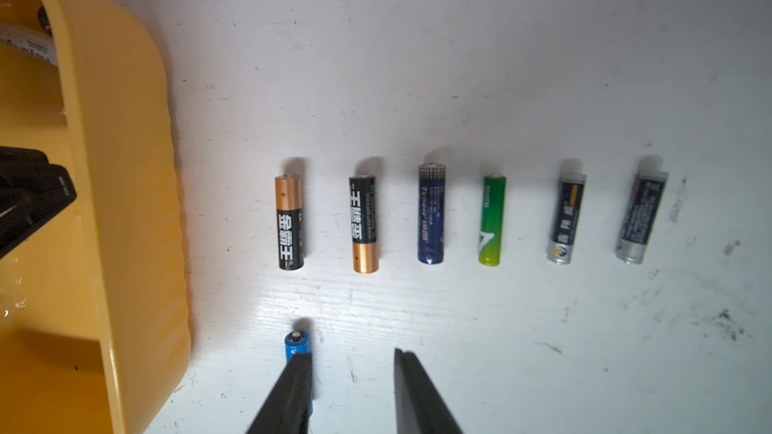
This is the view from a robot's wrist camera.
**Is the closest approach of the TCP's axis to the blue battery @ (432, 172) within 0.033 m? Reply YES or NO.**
NO

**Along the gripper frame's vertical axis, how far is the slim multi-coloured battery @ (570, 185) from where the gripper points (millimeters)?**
31 mm up

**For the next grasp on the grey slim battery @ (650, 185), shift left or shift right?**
Right

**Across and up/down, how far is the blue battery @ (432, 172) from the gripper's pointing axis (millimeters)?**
39 mm right, then 35 mm up

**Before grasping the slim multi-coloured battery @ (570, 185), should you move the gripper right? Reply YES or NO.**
YES

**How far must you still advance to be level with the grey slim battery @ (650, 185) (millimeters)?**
63 mm

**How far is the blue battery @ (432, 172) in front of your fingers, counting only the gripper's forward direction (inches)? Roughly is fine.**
3 in

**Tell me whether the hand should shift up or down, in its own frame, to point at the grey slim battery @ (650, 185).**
Up

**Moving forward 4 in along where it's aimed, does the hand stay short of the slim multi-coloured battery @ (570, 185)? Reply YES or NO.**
NO

